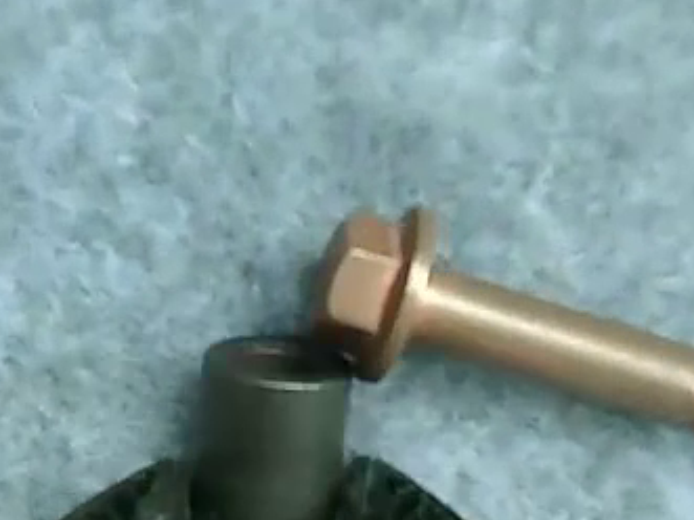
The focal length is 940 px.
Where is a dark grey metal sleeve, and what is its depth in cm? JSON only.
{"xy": [269, 468], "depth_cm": 10.6}
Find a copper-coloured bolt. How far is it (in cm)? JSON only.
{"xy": [384, 298], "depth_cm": 10.3}
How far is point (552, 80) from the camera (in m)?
0.11
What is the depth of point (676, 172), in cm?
11.1
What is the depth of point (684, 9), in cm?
10.7
